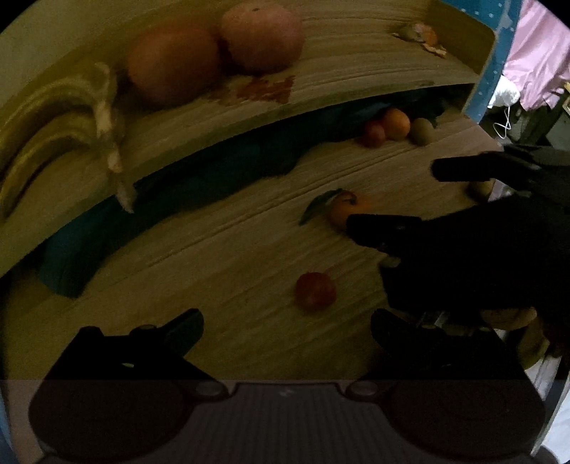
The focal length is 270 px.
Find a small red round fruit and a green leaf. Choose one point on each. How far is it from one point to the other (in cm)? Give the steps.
Small red round fruit: pixel (315, 290), depth ≈ 16.3 cm
Green leaf: pixel (318, 203), depth ≈ 20.1 cm
Difference in the image plane ≈ 6.0 cm
Depth difference = 20.1 - 16.3 = 3.8 cm
Total distance = √(difference in the image plane² + depth difference²) = √(6.0² + 3.8²) = 7.1 cm
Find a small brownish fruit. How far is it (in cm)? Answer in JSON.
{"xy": [481, 188], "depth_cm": 20.3}
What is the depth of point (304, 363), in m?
0.161
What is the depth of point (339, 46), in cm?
20.4
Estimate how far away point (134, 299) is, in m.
0.176
